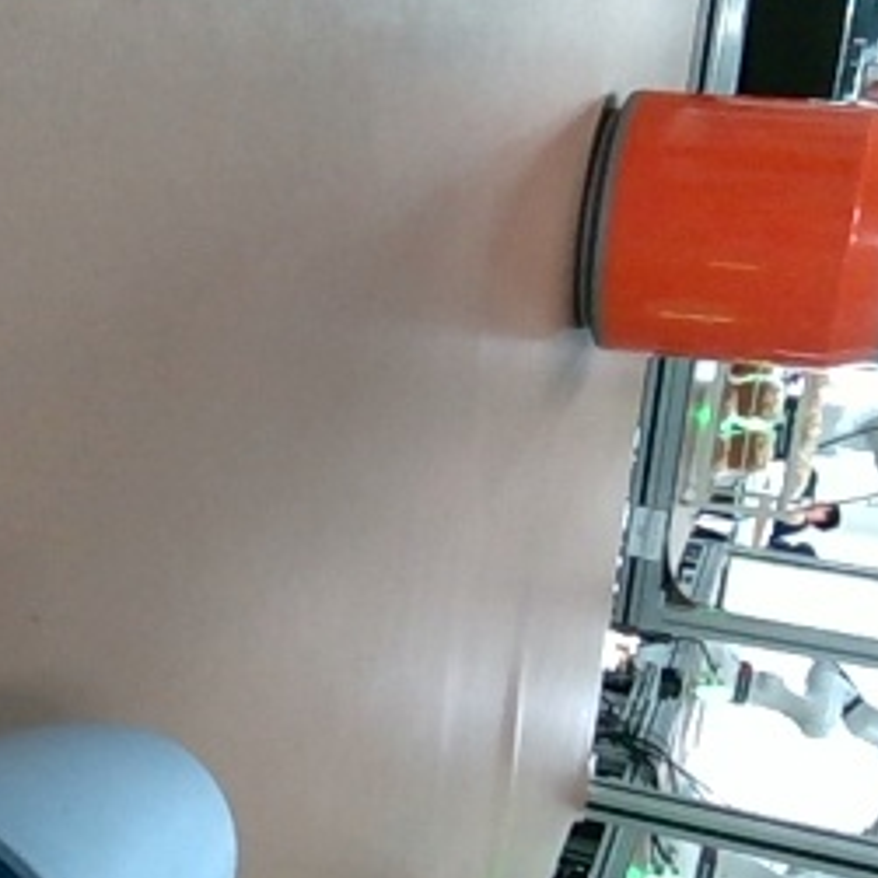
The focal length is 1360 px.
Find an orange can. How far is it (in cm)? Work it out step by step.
Location: (746, 222)
Endpoints: (738, 357), (762, 99)
Span in pixels = √((762 − 738)² + (357 − 99)²) = 259 px
Actual span ≈ 17.3 cm
Distance = focal length × actual span / span in pixels = 1360 × 17.3 / 259 = 90.8 cm
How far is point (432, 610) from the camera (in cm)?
70.1
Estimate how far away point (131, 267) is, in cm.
33.4
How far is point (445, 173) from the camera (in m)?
0.59
